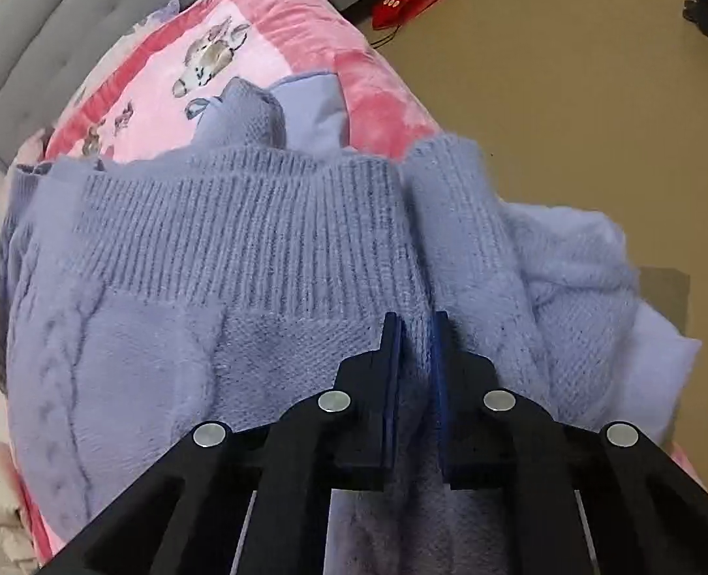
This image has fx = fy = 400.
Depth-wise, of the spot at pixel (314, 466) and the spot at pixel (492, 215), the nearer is the spot at pixel (314, 466).
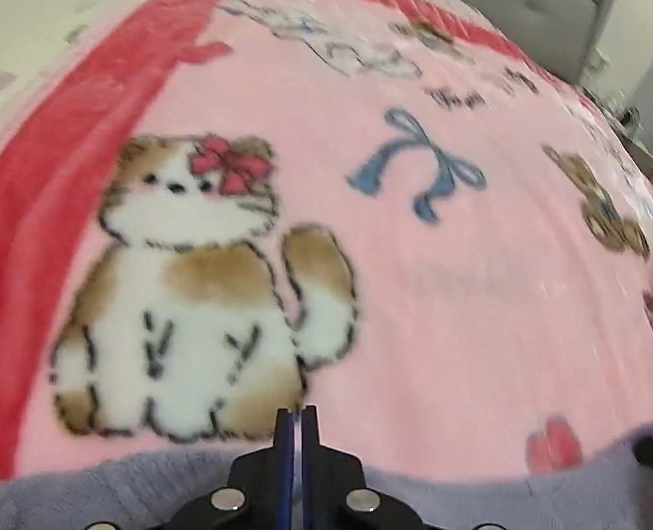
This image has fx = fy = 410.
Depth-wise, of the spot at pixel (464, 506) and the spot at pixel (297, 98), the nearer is the spot at pixel (464, 506).
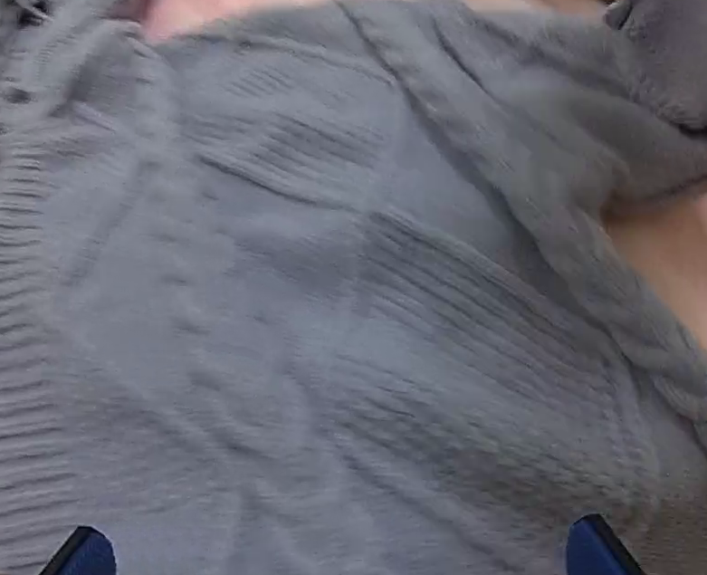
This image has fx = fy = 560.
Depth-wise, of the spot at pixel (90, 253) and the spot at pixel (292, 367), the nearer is the spot at pixel (292, 367).
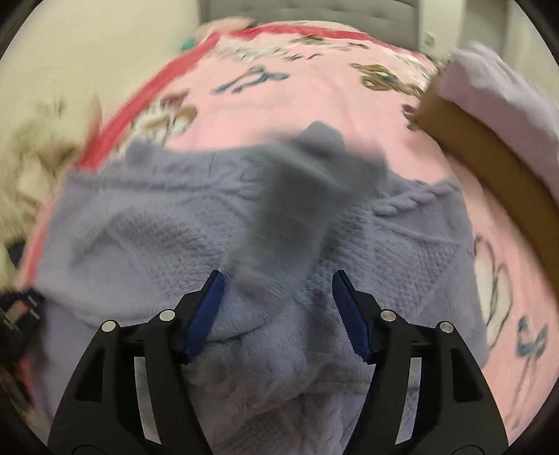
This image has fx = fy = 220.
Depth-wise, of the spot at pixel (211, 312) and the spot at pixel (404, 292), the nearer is the spot at pixel (211, 312).
